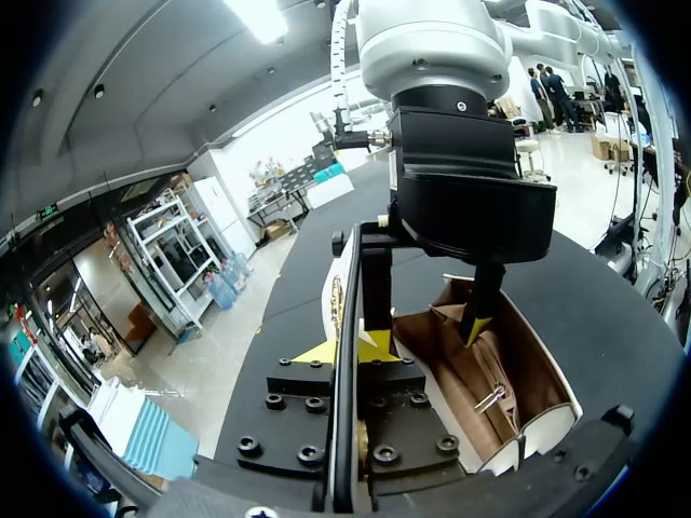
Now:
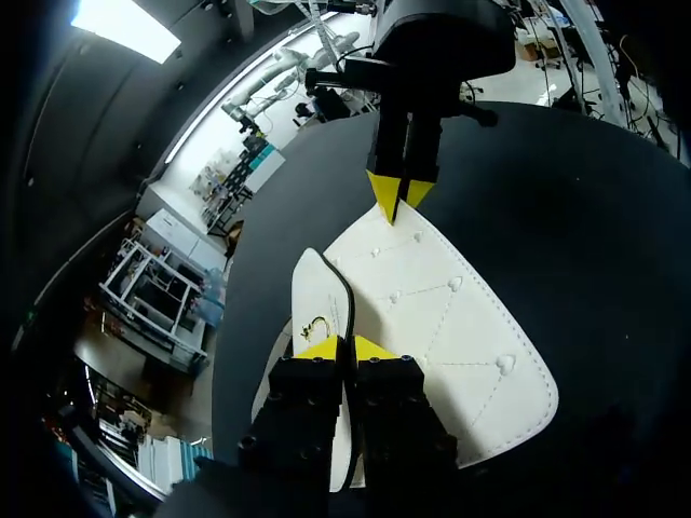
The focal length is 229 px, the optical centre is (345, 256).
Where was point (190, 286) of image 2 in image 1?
[212, 260]
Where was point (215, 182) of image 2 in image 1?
[272, 174]
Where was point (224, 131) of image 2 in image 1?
[298, 129]
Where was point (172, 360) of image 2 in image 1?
[165, 317]
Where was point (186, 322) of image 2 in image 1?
[194, 289]
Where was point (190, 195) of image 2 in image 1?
[244, 176]
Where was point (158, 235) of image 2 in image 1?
[200, 199]
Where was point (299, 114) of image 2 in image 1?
hidden
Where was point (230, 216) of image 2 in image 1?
[275, 210]
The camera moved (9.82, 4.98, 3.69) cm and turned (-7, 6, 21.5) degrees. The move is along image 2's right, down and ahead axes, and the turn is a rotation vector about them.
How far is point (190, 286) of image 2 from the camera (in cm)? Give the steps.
Same point in image 1: (212, 260)
Lens distortion: too large to triangulate
Estimated depth ≈ 337.7 cm
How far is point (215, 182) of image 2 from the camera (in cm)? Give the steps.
Same point in image 1: (272, 174)
Lens distortion: too large to triangulate
Estimated depth ≈ 499.9 cm
